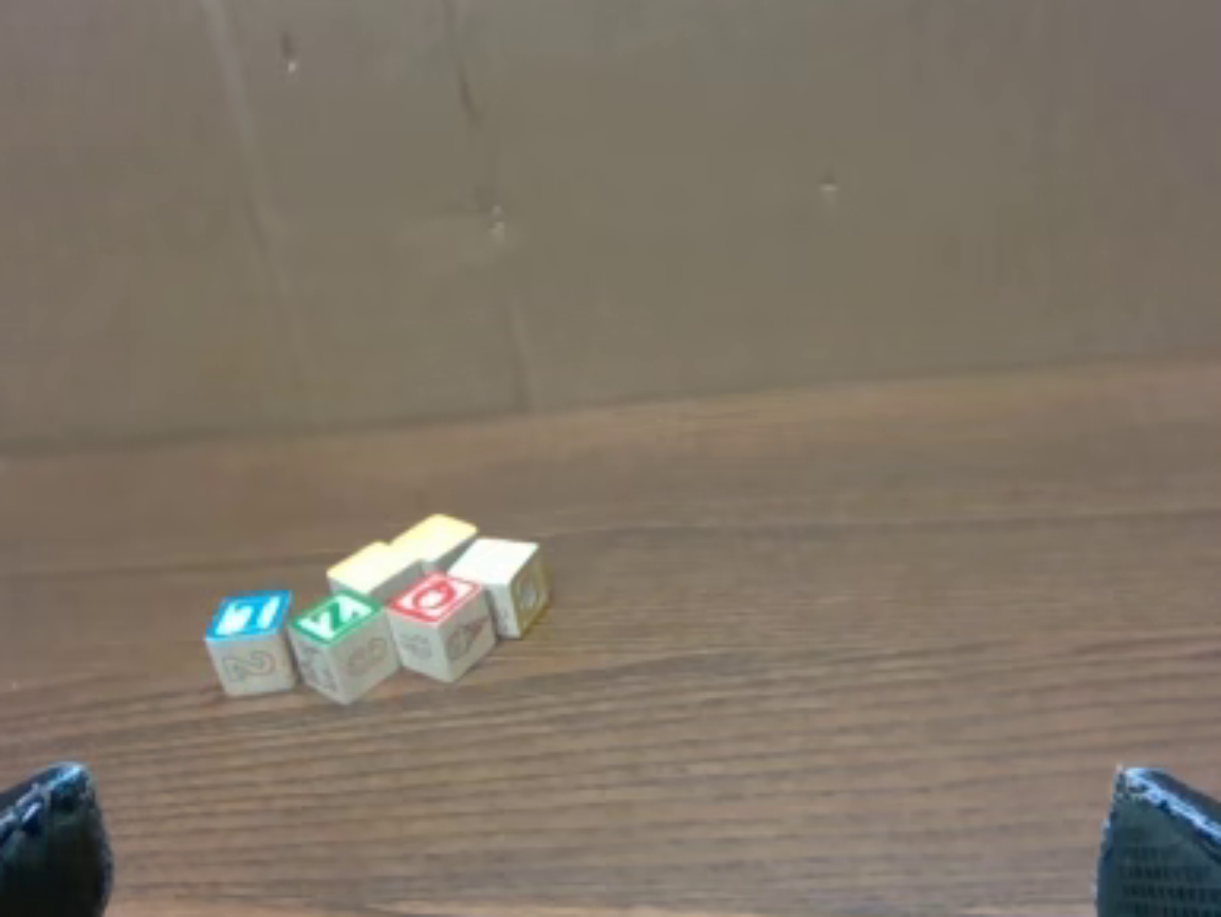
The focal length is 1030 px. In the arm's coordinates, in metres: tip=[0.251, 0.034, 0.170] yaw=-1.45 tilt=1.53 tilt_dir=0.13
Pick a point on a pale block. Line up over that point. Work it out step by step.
Pale block: pixel (502, 566)
Going straight down, the gripper lands: below the image
Error right in the image ≈ -0.068 m
Error up in the image ≈ 0.294 m
Image right, in the arm's axes = (cos(yaw), sin(yaw)) = (cos(-1.45), sin(-1.45)) = (0.121, -0.993)
Image up, in the arm's axes = (-sin(yaw), cos(yaw)) = (0.993, 0.121)
Move = error right × image right + error up × image up = -0.068 × (0.121, -0.993) + 0.294 × (0.993, 0.121) = (0.284, 0.103) m
New position = tip + move = (0.251, 0.034) + (0.284, 0.103) = (0.535, 0.137) m
Distance to move = √(0.284² + 0.103²) = 0.302 m
Already lined up (within 0.02 m)? 0.302 ≥ 0.02, so no
